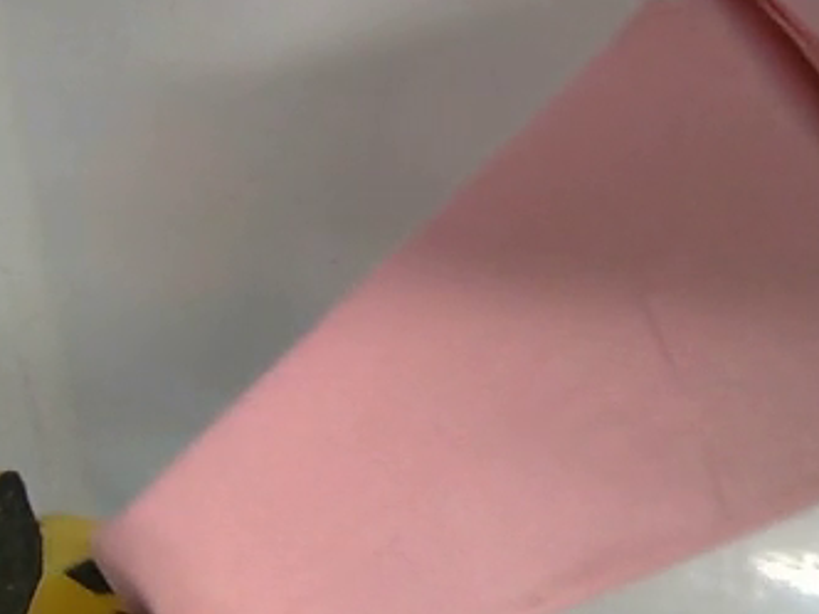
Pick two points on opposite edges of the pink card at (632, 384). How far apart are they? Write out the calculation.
True size ~ 4.2 cm
Endpoints: (515, 138), (709, 546)
Size in the image = sqrt((709 - 515)**2 + (546 - 138)**2) = 452 px
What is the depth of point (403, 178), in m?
0.25
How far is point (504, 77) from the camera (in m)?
0.23
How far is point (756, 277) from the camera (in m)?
0.08
